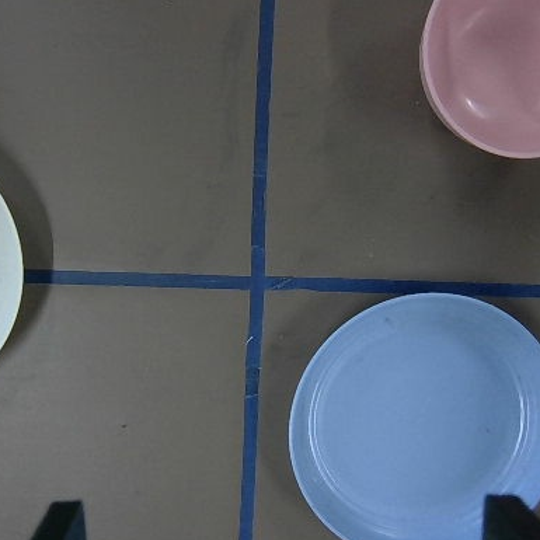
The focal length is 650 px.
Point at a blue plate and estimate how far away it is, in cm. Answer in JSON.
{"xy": [429, 410], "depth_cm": 48.8}
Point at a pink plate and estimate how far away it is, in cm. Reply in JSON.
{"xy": [526, 56], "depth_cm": 45.2}
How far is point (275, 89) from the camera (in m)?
0.462
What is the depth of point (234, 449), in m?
0.489
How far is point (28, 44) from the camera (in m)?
0.453
